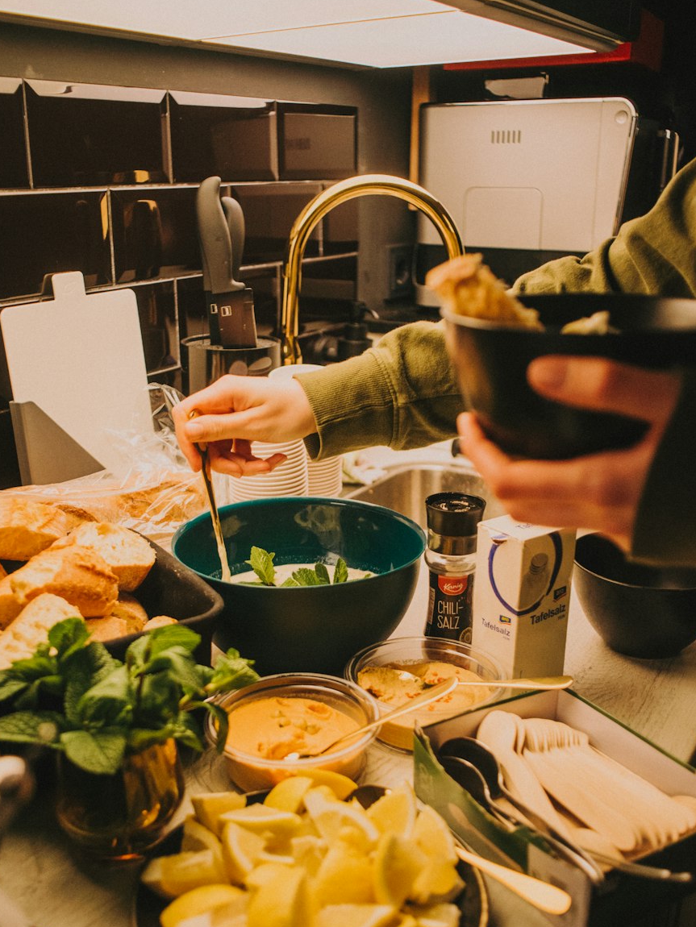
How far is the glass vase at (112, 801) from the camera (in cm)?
72.9
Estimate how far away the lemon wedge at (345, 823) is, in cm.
68.3
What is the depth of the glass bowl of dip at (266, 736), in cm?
87.5
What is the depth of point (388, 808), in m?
0.70
